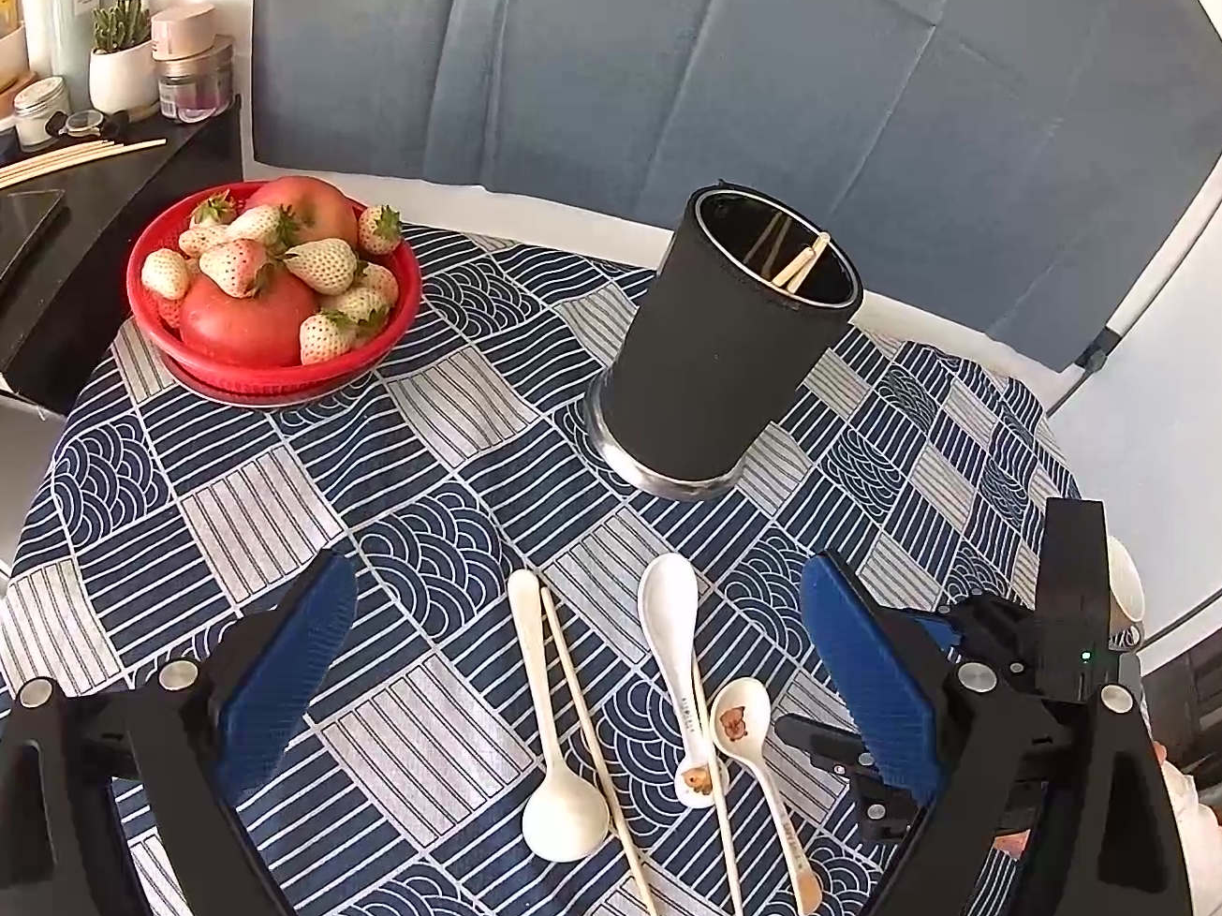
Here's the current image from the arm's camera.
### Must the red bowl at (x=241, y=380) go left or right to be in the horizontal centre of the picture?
Right

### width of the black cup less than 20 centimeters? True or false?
True

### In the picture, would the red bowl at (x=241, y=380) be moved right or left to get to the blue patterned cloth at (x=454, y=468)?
Right

